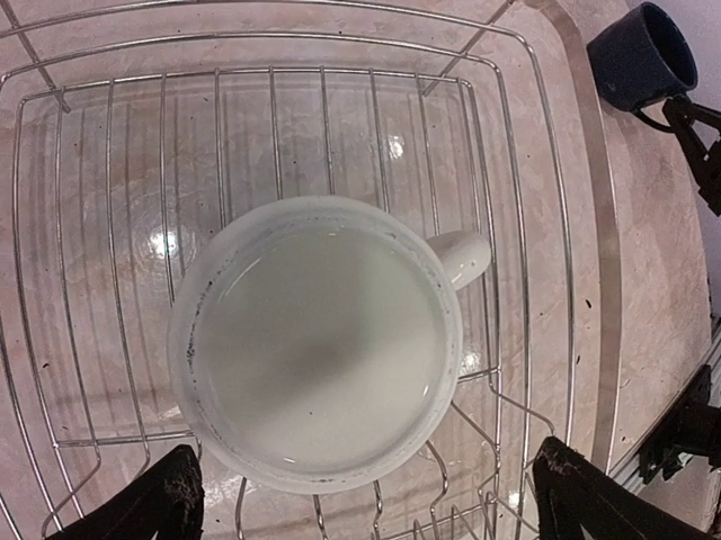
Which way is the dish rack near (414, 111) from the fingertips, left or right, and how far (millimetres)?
right 35 millimetres
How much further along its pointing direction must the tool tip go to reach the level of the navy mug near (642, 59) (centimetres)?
23.6 centimetres
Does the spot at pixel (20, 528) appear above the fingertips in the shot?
no
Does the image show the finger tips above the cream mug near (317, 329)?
no
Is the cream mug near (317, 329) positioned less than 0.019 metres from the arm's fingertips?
no
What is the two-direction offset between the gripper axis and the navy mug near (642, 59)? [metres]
right 0.239 metres / up 0.141 metres
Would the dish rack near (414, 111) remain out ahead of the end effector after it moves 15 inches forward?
no
